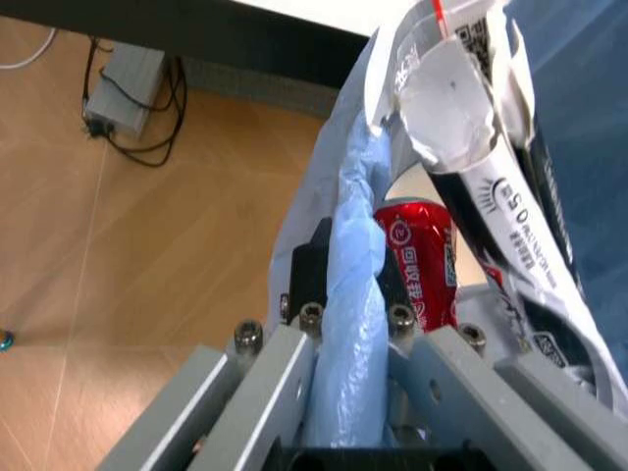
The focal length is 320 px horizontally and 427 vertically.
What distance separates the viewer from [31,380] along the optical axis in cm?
68.8

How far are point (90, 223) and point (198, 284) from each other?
0.972 ft

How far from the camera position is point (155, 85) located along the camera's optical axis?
93.9 cm

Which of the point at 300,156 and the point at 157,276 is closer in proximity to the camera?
the point at 157,276

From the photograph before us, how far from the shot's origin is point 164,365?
2.517ft

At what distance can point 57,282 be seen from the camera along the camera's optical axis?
2.474 feet

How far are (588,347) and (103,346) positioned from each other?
2.881ft

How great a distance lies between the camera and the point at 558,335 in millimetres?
120

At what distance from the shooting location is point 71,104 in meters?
0.889

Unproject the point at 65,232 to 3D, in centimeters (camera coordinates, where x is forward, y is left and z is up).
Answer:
(79.0, 62.3, 1.0)

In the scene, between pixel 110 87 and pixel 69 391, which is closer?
pixel 69 391

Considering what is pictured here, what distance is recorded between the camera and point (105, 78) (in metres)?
0.889

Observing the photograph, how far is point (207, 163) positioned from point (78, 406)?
552mm

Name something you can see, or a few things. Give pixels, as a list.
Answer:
- can [424,263]

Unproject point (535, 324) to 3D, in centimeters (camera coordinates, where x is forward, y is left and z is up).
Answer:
(12.0, -8.3, -2.5)

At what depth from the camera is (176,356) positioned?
2.551 feet

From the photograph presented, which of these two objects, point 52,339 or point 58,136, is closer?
point 52,339

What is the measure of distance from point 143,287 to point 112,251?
10.8 centimetres
